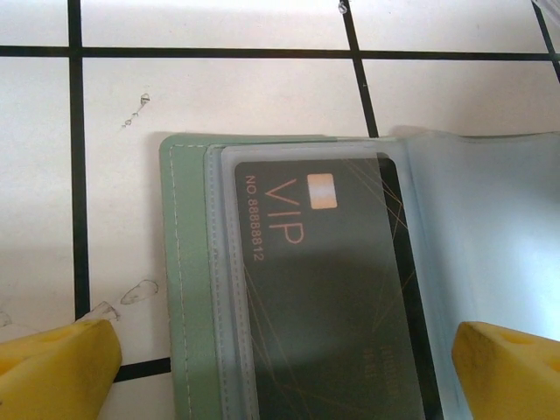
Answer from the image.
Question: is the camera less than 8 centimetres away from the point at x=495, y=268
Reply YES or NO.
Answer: NO

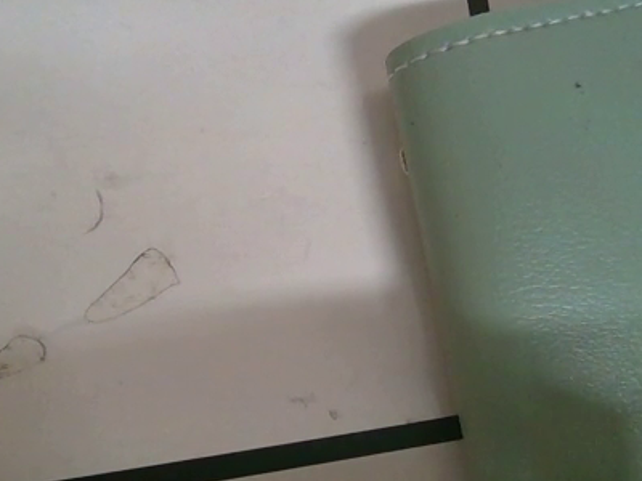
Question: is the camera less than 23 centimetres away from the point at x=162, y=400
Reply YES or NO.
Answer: YES

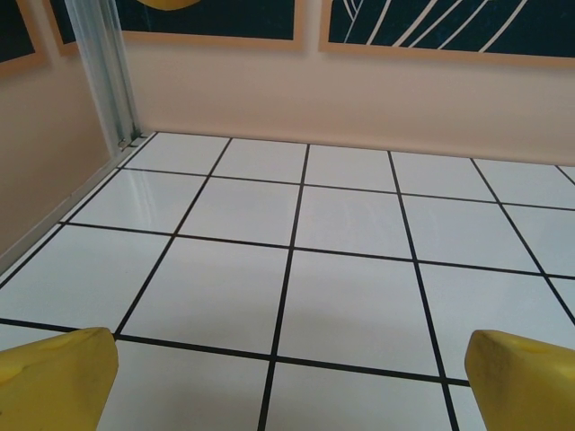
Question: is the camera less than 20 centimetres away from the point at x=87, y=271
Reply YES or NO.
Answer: NO

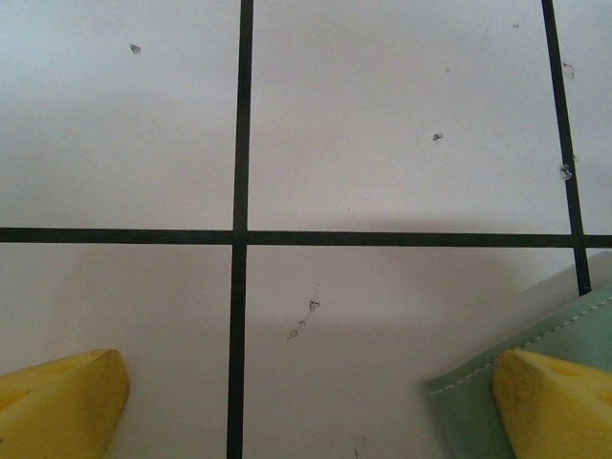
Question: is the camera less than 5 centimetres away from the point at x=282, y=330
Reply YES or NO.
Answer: NO

